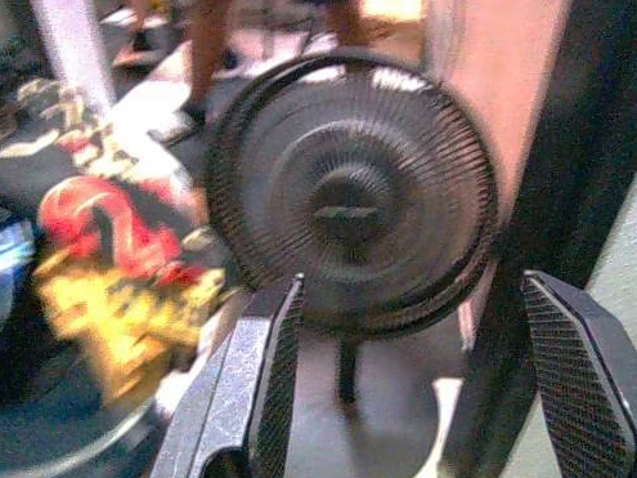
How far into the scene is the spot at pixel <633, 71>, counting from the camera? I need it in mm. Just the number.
274
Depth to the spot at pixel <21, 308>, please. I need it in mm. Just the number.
331
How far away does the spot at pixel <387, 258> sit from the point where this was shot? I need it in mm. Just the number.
591
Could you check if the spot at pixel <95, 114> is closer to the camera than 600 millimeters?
Yep.
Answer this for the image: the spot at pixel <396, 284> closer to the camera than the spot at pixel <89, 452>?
Nope.
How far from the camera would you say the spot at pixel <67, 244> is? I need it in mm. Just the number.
328
